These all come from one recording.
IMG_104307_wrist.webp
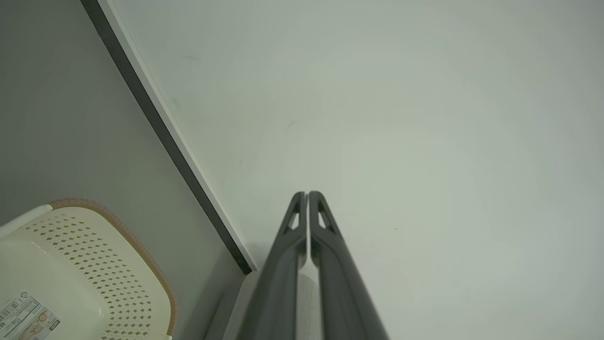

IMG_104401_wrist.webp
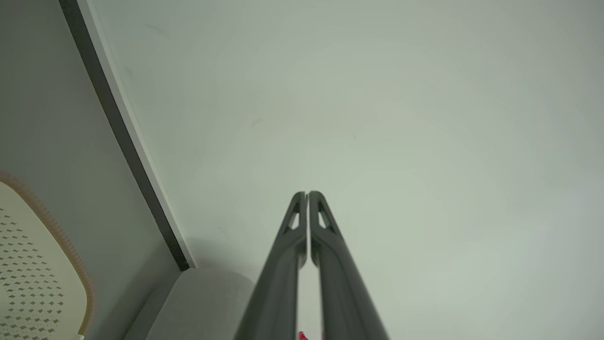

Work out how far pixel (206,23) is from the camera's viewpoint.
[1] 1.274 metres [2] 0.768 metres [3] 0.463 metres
3
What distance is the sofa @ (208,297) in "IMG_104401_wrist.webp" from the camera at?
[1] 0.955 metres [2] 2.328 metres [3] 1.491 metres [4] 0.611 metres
4
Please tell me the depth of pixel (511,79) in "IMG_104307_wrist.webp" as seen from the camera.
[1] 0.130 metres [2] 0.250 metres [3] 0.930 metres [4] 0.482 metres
4
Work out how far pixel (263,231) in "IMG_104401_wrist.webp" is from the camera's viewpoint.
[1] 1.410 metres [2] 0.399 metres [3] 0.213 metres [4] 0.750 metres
4
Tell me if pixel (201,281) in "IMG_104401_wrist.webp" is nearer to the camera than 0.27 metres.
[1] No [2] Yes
1
